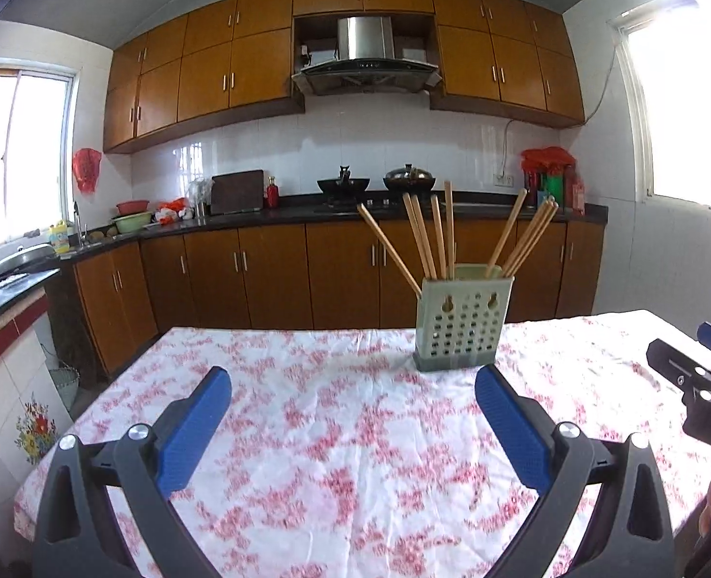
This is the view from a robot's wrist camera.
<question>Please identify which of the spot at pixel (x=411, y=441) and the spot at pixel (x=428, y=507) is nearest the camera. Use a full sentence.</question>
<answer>Of the spot at pixel (x=411, y=441) and the spot at pixel (x=428, y=507), the shallower in depth is the spot at pixel (x=428, y=507).</answer>
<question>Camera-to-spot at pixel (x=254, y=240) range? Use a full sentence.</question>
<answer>Relative to the camera, the spot at pixel (x=254, y=240) sits at a depth of 154.7 cm.</answer>
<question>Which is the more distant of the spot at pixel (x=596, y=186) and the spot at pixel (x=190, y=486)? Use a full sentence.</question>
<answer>Comparing the spot at pixel (x=596, y=186) with the spot at pixel (x=190, y=486), the object at greater depth is the spot at pixel (x=596, y=186).</answer>
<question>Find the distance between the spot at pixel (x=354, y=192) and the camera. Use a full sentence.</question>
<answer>The spot at pixel (x=354, y=192) lies at roughly 168.6 cm from the camera.</answer>
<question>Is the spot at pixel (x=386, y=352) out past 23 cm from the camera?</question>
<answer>yes</answer>
